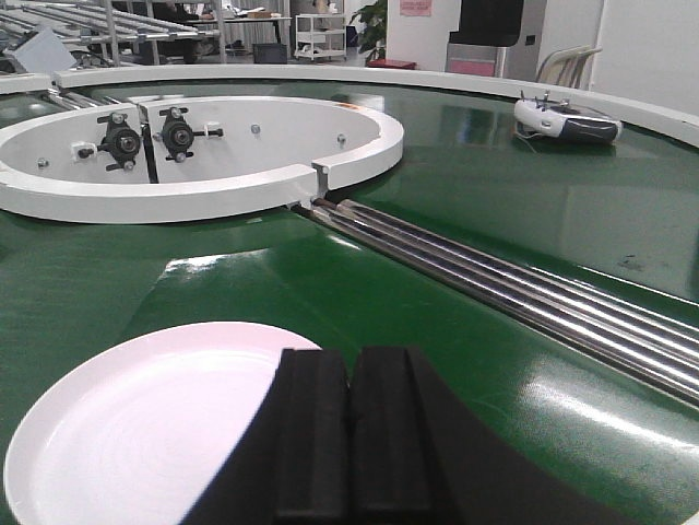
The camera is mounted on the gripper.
(1) How far into the scene is the white plate near column 137, row 427, counting from the camera?
Solution: Approximately 31.9 centimetres.
(2) How far into the scene is the spot at pixel column 524, row 353, counting from the camera?
Solution: Approximately 39.3 centimetres.
(3) How far into the scene is the spot at pixel column 521, row 432, counting from the camera?
Solution: Approximately 32.4 centimetres.
(4) How far into the scene is the spot at pixel column 111, row 401, counting from the camera?
Solution: Approximately 33.4 centimetres.
(5) How far into the scene is the spot at pixel column 291, row 86, counting from the camera?
Solution: Approximately 147.6 centimetres.
